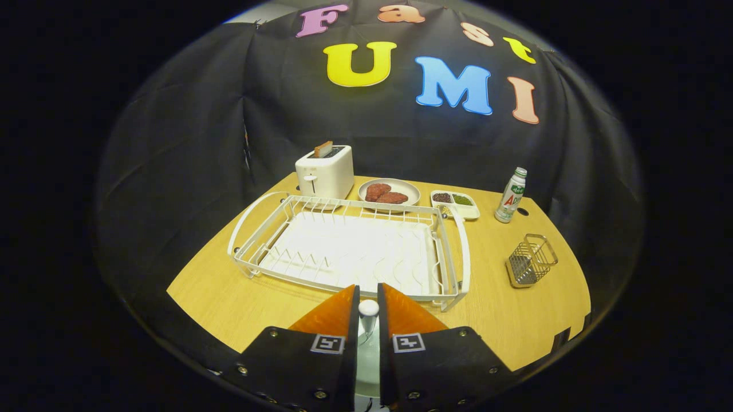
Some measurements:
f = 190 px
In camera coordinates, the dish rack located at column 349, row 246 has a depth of 418 millimetres.
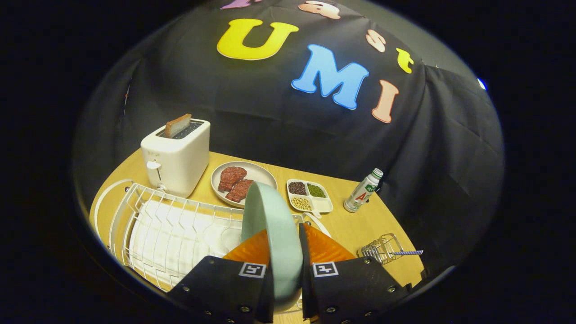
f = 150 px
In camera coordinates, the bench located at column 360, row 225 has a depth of 434 millimetres.
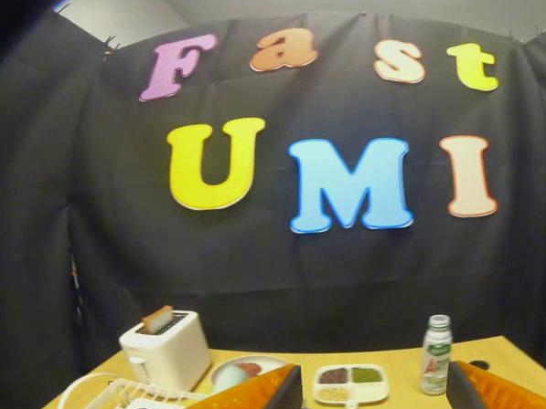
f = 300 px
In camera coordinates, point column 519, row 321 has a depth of 699 millimetres.
